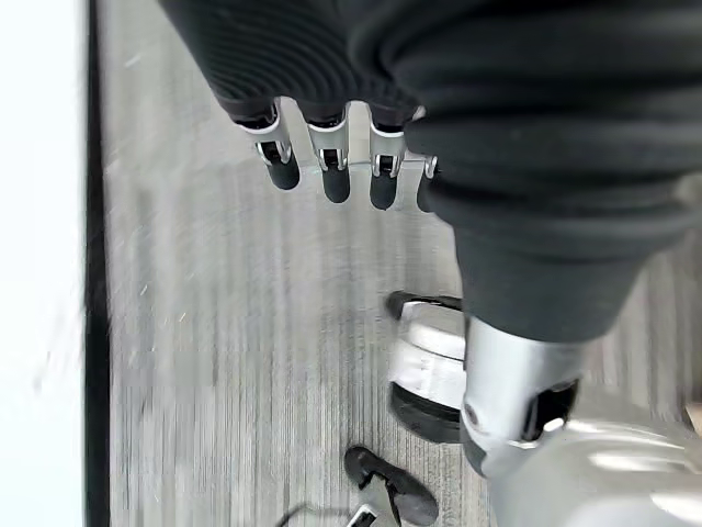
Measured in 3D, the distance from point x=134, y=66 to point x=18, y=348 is 55 centimeters.
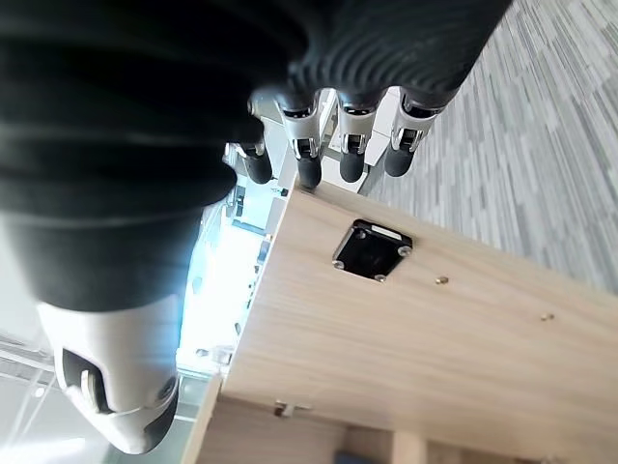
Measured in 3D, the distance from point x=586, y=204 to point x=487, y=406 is 75 centimeters.
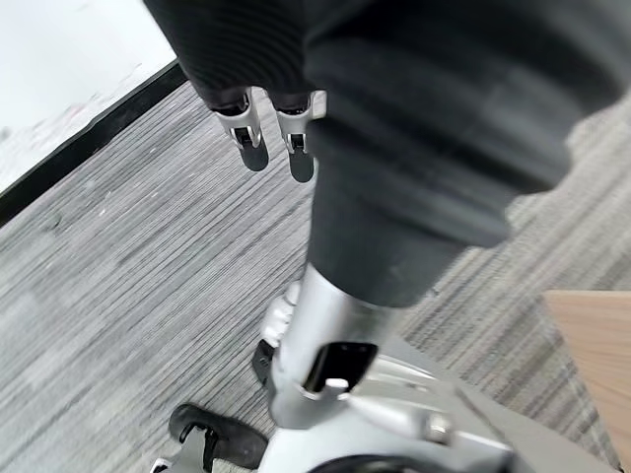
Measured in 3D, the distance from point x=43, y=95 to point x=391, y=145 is 62 centimeters.
